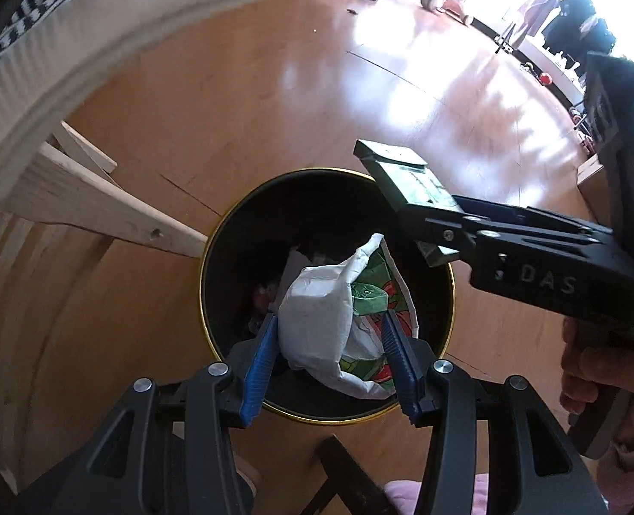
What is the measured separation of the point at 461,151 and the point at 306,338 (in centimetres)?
87.1

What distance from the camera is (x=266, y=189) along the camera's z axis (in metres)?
0.236

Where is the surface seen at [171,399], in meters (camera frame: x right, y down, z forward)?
(-0.046, 0.044, 0.065)

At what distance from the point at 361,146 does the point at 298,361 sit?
5.68 inches

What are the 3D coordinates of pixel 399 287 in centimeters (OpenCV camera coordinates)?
(4.2, 1.6, 13.0)

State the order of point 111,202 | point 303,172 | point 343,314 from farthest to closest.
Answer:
point 303,172, point 111,202, point 343,314

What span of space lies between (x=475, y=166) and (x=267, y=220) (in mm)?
759

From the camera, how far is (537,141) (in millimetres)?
962

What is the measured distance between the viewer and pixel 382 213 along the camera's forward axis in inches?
11.67

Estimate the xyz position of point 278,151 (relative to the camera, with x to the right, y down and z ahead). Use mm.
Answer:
(-90, -244, 573)

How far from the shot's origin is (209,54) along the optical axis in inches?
26.32

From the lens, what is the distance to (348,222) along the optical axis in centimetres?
32.9

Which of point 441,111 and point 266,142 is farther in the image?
point 441,111

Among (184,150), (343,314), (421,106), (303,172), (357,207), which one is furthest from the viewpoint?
(421,106)

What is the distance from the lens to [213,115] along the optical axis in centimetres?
57.7

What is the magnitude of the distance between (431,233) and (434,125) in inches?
31.90

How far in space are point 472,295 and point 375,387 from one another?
570mm

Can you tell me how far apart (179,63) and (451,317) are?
104.1 cm

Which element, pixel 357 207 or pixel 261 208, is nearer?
pixel 261 208

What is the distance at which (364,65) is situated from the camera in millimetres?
773

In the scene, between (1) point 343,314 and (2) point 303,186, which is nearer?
(1) point 343,314

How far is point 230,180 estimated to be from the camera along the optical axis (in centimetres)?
52.8

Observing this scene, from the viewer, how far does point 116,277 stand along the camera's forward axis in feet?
1.386
